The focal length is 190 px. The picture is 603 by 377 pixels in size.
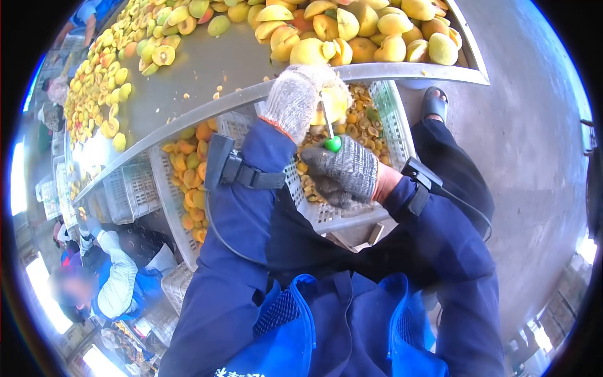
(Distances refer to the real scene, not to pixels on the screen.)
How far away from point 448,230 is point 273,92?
11.40 inches

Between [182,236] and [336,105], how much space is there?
70.6 centimetres

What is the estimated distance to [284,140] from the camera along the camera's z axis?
0.218 metres

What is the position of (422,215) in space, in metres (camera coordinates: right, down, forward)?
(0.162, 0.030, 0.237)

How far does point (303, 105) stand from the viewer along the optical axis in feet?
0.617

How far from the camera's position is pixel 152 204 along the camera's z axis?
76.4 centimetres

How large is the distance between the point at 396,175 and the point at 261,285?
260mm

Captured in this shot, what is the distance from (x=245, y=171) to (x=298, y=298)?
0.174 meters

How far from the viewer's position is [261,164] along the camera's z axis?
221mm

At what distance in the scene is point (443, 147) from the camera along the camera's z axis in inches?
15.75

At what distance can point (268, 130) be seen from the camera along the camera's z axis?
0.206 metres

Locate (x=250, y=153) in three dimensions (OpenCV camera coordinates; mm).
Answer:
(-65, -48, 212)

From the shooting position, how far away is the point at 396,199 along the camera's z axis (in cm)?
25.2

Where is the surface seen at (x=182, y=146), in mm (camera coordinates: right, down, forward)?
(-424, -163, 545)

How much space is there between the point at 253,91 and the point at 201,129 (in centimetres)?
39.0

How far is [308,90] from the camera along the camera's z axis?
179mm

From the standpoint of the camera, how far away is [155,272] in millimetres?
673
